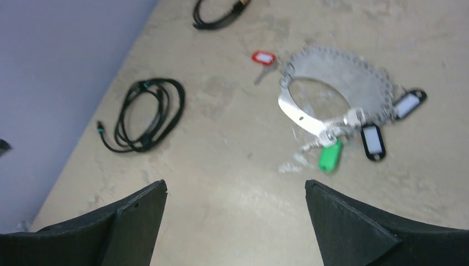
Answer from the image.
If sunlight bounced off a mirror at the black tag at (371, 138) and landed on the red-tagged key at (264, 57), which way in the frame would the reflected light travel, left or right? left
Starting at the middle of the photo, does the path to the black tag at (371, 138) head towards or away from the left border? away from
